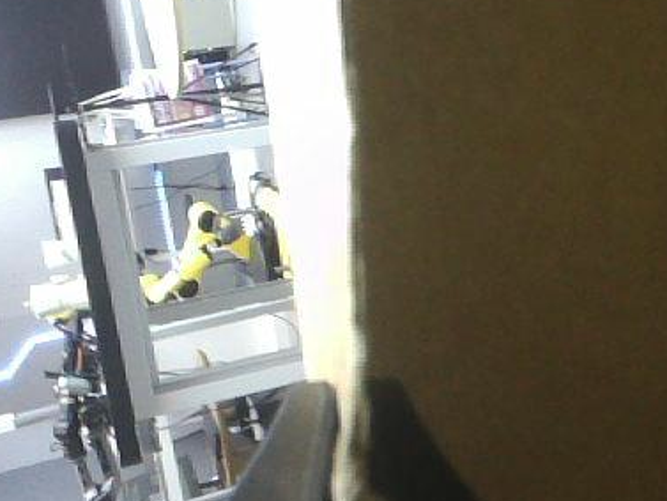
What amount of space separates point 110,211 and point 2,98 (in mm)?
3128

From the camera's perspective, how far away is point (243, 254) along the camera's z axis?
5431 mm

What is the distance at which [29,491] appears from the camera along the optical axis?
526.8 cm

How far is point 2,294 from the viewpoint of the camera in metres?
5.329

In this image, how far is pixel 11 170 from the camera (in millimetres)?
5167

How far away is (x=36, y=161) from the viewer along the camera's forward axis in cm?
519.5

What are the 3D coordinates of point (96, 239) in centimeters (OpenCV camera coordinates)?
(-63.6, -2.9, 235.7)

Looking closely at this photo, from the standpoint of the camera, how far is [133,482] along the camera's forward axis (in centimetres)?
379.2

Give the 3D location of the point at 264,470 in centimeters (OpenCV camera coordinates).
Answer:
(-0.7, 2.3, 9.3)

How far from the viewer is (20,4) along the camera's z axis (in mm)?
5018

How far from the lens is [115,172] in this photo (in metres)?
2.359

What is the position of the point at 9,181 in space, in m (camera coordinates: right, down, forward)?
(-1.906, -0.410, 5.182)

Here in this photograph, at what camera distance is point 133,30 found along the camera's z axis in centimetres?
520.0
